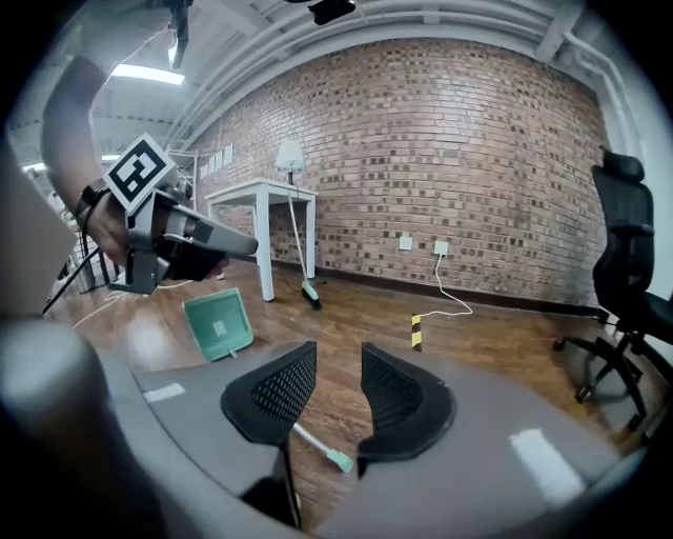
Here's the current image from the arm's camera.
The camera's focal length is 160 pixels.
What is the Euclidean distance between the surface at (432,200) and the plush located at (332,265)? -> Plush not visible
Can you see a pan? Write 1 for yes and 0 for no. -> 1
